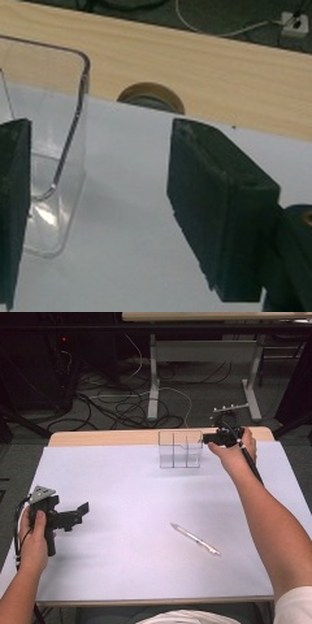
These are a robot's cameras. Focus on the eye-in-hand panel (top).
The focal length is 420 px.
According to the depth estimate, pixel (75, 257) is 23.1 cm from the camera.
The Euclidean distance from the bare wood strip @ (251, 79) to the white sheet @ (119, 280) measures 18.6 cm.
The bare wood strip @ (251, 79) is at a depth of 33.3 cm.
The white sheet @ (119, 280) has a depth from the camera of 23.0 cm.
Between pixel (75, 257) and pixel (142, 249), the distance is 3.8 cm.
